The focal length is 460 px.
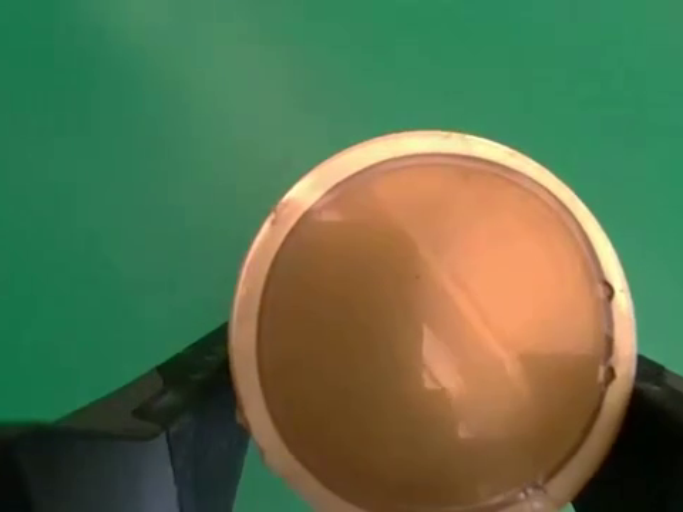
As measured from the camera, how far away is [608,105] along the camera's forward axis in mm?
185

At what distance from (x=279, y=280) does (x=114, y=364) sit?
13.6cm

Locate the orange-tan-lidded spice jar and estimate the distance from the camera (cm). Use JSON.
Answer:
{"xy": [433, 320], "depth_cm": 7.0}

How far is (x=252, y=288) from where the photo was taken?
0.072 metres

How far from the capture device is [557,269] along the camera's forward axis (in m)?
0.071

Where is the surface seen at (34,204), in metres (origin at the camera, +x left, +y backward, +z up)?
(0.122, -0.185, 0.021)

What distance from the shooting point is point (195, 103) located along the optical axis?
188mm

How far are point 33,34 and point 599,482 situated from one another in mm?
245

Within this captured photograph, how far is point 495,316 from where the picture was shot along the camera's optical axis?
7.0 centimetres

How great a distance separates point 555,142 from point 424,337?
0.147m

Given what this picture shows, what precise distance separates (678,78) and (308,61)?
0.152 metres

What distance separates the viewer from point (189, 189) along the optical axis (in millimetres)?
184

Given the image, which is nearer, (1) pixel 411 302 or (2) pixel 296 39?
(1) pixel 411 302

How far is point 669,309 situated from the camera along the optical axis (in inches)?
6.90

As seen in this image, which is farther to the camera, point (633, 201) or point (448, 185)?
point (633, 201)

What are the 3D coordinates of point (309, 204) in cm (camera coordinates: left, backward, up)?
(0.5, -7.2, 0.8)

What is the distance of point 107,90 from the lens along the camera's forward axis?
189 millimetres
